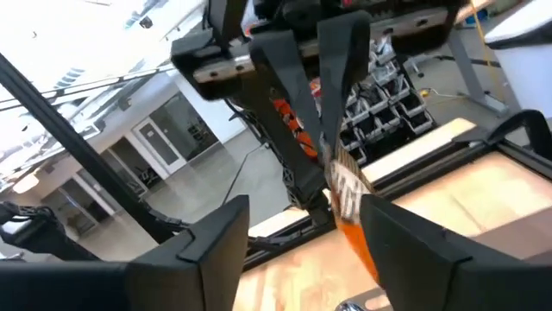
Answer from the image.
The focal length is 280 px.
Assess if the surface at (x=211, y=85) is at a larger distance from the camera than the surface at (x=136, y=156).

no

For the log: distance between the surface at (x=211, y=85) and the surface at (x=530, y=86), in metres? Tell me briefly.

~2.10 metres

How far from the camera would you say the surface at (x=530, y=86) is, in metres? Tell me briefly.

Approximately 1.61 metres.

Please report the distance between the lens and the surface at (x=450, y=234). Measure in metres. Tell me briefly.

Somewhere near 0.07 metres.

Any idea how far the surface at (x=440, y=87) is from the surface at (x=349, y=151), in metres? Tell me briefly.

1.36 metres or so.

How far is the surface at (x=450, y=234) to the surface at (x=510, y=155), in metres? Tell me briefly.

Best guess: 0.56 metres.

